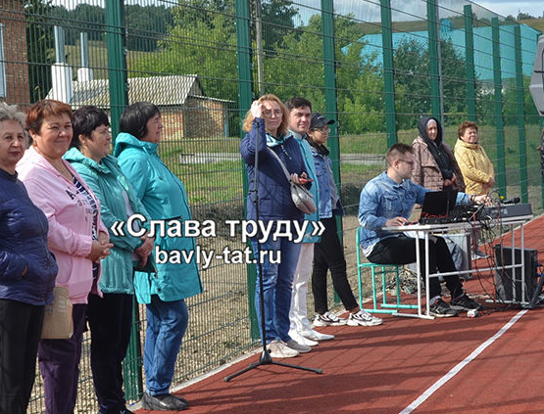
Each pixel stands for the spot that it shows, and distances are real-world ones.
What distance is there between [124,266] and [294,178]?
2611mm

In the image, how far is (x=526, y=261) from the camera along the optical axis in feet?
37.8

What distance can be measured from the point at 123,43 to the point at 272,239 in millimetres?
2257

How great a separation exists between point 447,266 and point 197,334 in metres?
3.51

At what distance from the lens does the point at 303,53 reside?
432 inches

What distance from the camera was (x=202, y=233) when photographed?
7.93 m

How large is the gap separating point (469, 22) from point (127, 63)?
448 inches

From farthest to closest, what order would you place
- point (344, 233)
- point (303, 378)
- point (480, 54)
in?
point (480, 54), point (344, 233), point (303, 378)

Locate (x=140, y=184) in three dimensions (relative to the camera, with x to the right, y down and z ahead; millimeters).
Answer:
(-861, -148, 7046)

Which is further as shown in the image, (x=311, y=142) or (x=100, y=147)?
(x=311, y=142)

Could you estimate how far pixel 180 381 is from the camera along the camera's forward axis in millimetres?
8286

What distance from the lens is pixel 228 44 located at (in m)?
9.28

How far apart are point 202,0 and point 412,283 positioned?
5.23 m

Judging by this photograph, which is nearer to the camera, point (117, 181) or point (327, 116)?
point (117, 181)

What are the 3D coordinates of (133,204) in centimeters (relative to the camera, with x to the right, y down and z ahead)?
(-88, -2, 682)

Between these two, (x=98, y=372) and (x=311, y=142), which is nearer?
(x=98, y=372)

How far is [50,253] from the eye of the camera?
223 inches

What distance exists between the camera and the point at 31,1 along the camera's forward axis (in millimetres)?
6368

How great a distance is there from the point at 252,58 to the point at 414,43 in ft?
17.3

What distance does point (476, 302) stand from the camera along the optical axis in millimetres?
11479

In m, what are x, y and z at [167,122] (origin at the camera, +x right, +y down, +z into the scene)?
(-0.78, -0.63, 7.98)

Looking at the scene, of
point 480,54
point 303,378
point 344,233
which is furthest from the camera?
point 480,54

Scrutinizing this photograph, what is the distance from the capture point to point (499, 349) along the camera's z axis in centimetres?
910
